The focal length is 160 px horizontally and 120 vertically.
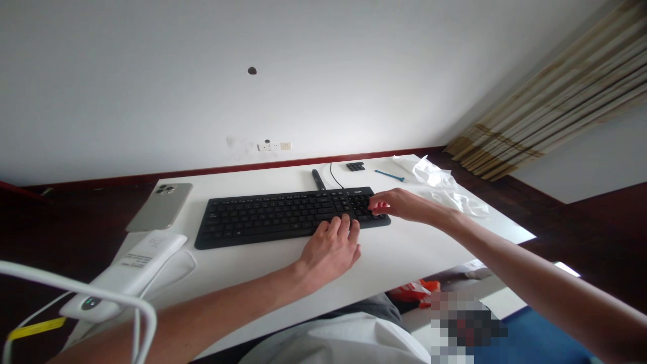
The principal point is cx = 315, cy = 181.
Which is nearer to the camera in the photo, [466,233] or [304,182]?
[466,233]

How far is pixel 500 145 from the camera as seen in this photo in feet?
4.947

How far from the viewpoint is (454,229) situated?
0.852ft

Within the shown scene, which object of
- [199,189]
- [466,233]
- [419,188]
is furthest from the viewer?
[419,188]

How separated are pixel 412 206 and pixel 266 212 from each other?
0.307m

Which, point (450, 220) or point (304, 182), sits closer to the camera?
point (450, 220)

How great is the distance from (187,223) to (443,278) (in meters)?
1.339

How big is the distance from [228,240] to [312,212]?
187 millimetres

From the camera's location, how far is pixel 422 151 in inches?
83.38

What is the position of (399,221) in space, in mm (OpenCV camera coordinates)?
(207, 130, 384)

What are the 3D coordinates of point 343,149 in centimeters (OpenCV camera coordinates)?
(27.3, -40.3, 152.0)

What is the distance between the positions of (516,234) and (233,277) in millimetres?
676

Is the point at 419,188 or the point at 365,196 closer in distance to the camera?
the point at 365,196

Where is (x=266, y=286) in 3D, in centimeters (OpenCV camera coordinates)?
(-7.0, 19.8, 22.3)

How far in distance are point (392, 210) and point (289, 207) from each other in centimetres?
23.0

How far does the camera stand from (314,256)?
0.856 feet

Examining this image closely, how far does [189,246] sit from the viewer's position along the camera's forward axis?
305mm

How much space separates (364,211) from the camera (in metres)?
0.389

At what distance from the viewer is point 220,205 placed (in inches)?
14.44

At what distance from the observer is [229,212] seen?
355 millimetres

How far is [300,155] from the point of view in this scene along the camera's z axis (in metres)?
1.444

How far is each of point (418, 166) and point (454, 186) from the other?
0.139m

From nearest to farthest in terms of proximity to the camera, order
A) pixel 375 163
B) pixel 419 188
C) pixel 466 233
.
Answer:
pixel 466 233 < pixel 419 188 < pixel 375 163
